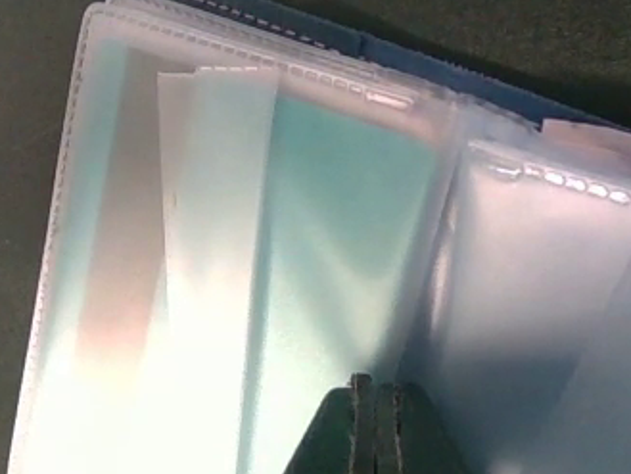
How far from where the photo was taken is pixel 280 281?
0.098 m

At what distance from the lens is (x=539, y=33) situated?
0.084m

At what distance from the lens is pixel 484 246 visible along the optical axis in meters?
0.083

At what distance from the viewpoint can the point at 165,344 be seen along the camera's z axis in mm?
112

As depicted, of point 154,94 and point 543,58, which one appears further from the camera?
point 154,94

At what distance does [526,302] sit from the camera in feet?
0.263

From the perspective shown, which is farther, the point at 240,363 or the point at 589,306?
the point at 240,363

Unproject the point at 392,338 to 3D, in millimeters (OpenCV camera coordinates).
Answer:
(9, 12, 91)

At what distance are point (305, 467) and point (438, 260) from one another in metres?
0.028

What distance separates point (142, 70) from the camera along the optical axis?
4.33 inches

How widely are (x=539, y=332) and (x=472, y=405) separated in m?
0.012

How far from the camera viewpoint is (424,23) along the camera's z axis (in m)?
0.093

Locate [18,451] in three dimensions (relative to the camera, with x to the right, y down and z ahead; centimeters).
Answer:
(-5.4, 3.9, 14.3)

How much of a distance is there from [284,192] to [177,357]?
0.031 metres

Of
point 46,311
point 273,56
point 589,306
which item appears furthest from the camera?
point 46,311

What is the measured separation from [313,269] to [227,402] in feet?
0.081

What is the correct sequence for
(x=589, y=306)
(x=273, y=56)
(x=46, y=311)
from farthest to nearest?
(x=46, y=311) → (x=273, y=56) → (x=589, y=306)

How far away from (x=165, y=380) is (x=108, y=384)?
0.54 inches

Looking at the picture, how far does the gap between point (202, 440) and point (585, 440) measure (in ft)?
0.181

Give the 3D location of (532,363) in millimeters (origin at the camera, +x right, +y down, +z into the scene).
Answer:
(23, 13, 80)

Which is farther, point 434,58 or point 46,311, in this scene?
point 46,311

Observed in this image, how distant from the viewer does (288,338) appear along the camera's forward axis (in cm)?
9.9

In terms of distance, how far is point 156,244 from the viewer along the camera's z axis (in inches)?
4.38
